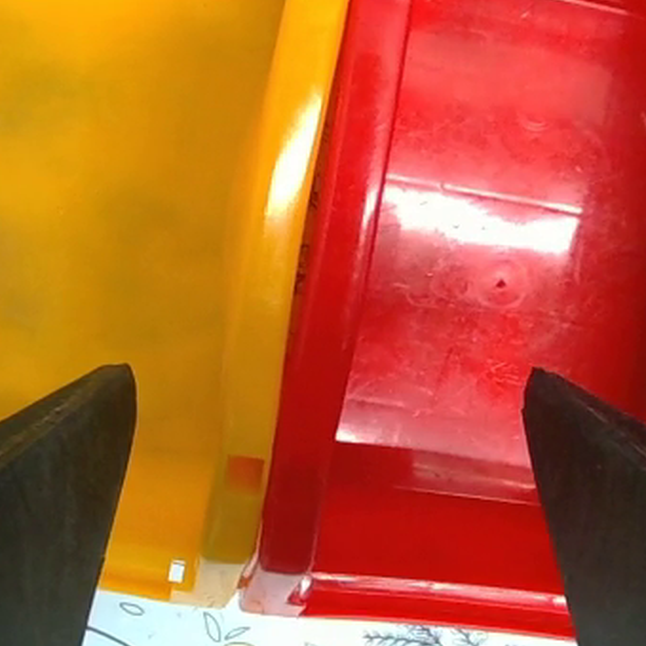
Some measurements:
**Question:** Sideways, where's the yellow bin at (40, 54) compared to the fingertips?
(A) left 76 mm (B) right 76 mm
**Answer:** (A) left 76 mm

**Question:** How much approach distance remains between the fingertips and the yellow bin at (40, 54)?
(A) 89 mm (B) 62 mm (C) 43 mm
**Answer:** (A) 89 mm

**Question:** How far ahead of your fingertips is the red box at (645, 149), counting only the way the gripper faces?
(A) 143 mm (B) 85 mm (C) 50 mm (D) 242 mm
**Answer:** (B) 85 mm

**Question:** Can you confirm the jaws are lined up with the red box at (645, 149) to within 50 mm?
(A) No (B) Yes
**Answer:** (A) No

